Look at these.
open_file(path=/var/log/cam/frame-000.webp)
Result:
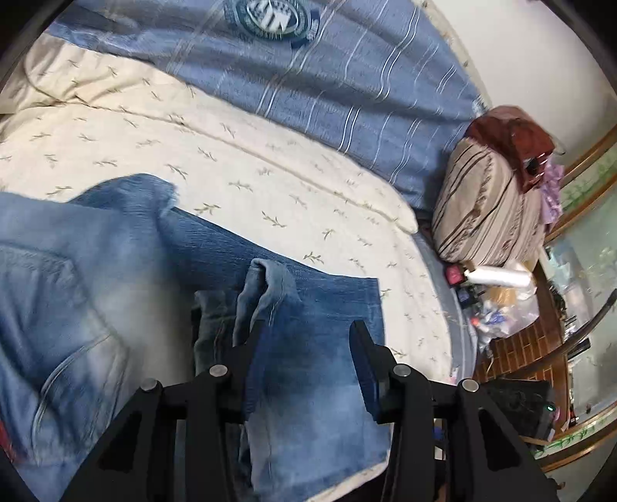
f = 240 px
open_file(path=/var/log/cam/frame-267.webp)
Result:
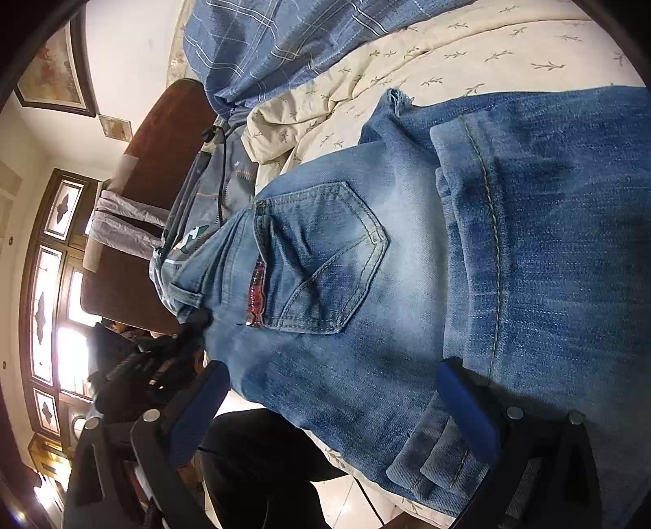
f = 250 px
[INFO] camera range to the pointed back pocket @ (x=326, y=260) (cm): 17
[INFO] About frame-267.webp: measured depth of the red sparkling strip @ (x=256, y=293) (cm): 19
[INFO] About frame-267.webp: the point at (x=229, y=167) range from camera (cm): 46
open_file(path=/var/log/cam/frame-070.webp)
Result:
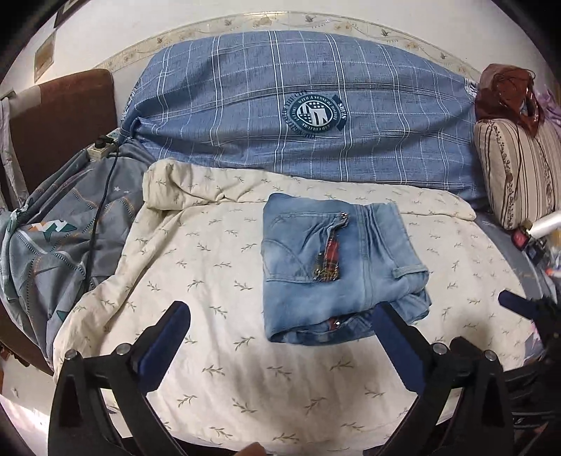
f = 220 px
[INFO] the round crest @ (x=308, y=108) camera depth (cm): 45
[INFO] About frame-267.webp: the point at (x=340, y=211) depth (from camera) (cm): 16
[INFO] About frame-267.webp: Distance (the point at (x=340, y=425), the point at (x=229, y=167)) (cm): 52
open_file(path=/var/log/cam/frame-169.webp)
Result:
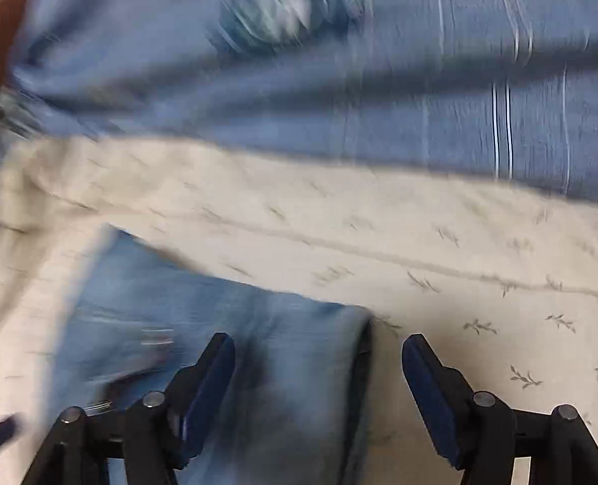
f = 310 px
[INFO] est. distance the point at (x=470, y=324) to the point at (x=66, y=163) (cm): 45
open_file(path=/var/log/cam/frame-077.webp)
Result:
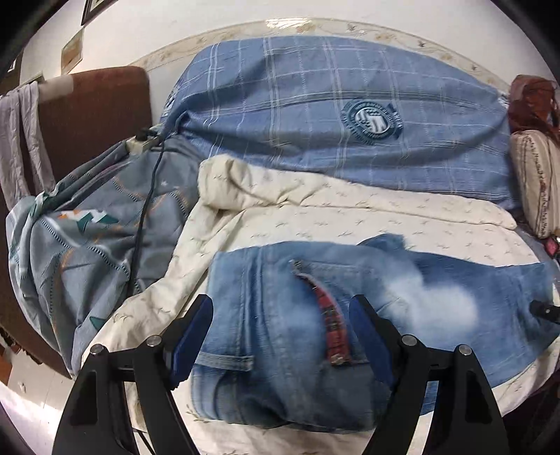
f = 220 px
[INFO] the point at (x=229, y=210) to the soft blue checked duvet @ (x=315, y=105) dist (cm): 33
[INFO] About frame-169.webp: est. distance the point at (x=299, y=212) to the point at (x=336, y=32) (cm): 17
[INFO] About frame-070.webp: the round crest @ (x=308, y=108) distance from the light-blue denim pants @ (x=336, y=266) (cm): 41
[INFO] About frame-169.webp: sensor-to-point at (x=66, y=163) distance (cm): 30
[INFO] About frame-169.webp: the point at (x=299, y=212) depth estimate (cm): 25
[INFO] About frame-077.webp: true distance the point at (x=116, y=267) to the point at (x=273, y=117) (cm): 45
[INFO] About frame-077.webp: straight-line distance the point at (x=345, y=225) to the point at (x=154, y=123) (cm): 99
